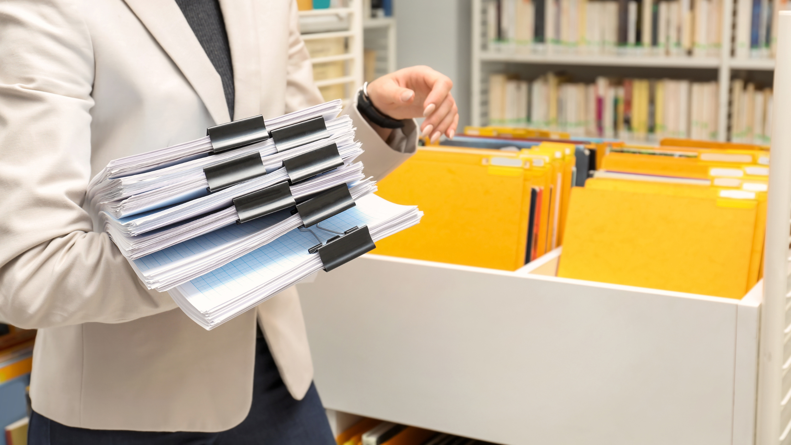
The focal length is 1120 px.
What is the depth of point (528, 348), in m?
1.75
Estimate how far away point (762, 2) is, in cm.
318.4
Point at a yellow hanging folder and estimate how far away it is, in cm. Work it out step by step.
Location: (662, 237)
Edges: (567, 230), (759, 244)
Size in the image = √((759 - 567)² + (244 - 230)²) = 193 px
Actual size ≈ 29.7 cm
Depth = focal length · actual size / size in the image = 1120 · 29.7 / 193 = 172.4 cm
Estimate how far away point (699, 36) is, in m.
3.32
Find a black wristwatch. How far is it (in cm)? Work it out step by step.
Location: (374, 112)
Edges: (357, 95), (401, 128)
Size in the image = √((401 - 357)² + (128 - 95)²) = 55 px
Actual size ≈ 7.0 cm
Depth = focal length · actual size / size in the image = 1120 · 7.0 / 55 = 142.5 cm
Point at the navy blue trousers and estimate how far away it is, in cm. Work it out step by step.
Location: (255, 429)
Edges: (28, 441), (322, 408)
Size in the image = √((322 - 28)² + (441 - 408)²) = 296 px
Actual size ≈ 40.8 cm
Depth = focal length · actual size / size in the image = 1120 · 40.8 / 296 = 154.4 cm
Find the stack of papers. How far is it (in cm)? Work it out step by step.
Location: (243, 210)
Edges: (96, 229), (416, 207)
Size in the image = √((416 - 96)² + (229 - 207)²) = 321 px
Actual size ≈ 34.0 cm
Depth = focal length · actual size / size in the image = 1120 · 34.0 / 321 = 118.6 cm
